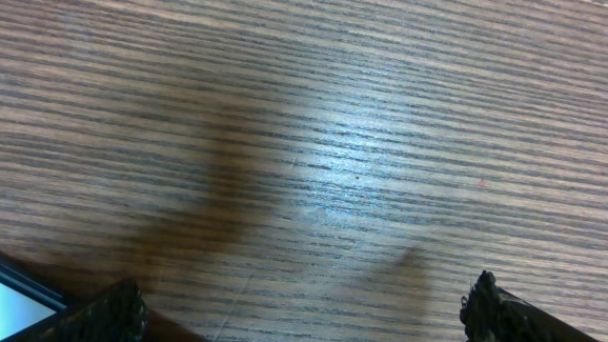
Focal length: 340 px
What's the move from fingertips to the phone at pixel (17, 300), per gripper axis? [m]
0.086 meters left / 0.004 meters down / 0.003 meters forward.
